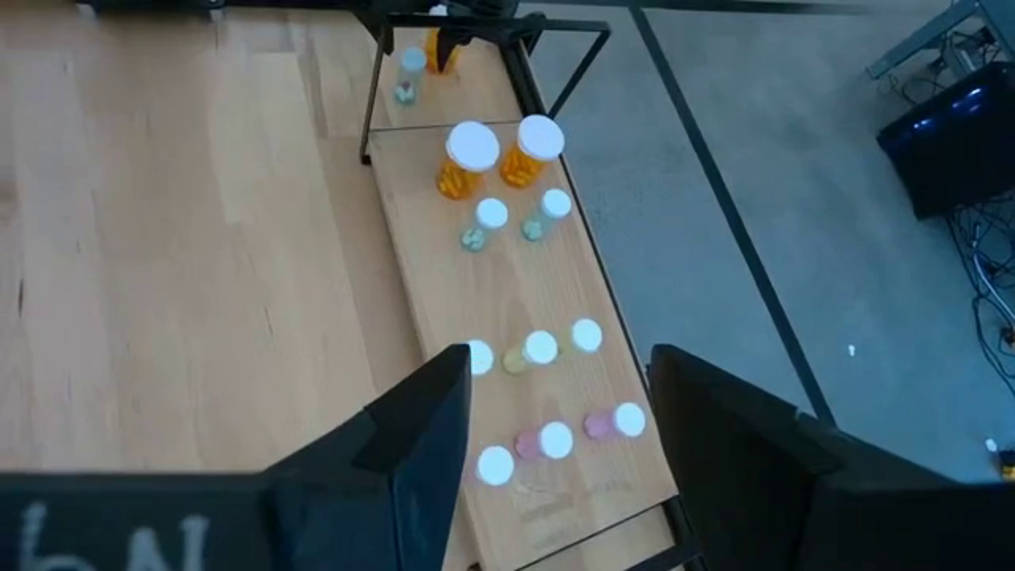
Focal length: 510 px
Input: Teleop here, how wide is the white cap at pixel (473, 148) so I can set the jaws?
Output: approx. 46 mm
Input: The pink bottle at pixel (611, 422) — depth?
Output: approx. 440 mm
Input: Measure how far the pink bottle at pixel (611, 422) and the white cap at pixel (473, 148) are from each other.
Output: approx. 264 mm
